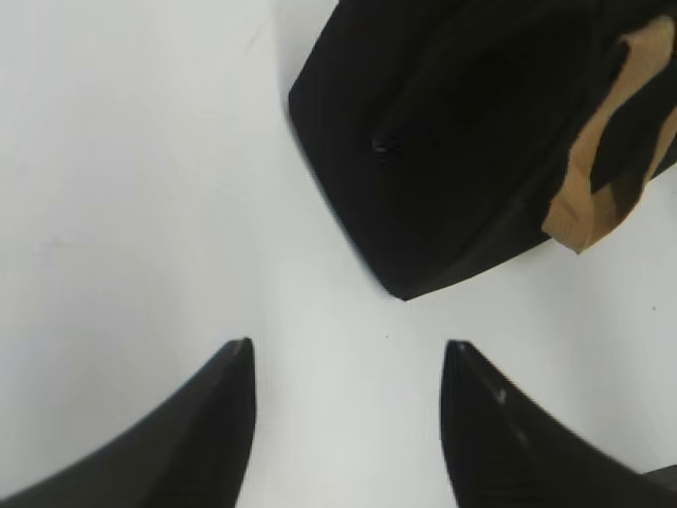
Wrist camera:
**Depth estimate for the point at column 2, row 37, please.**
about 12.1 inches

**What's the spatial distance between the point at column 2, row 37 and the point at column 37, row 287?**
about 6.1 inches

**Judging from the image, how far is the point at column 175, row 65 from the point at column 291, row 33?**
about 3.1 inches

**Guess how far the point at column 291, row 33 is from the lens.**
about 13.6 inches

